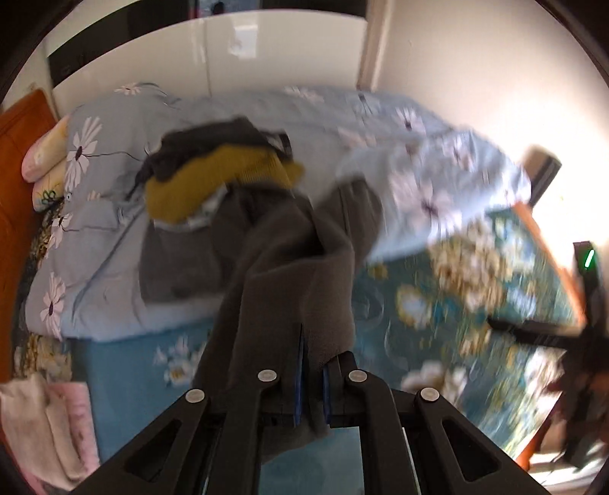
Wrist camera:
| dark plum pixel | Not visible. |
| pale blue flowered duvet pixel | [114, 213] |
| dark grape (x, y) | Not found. |
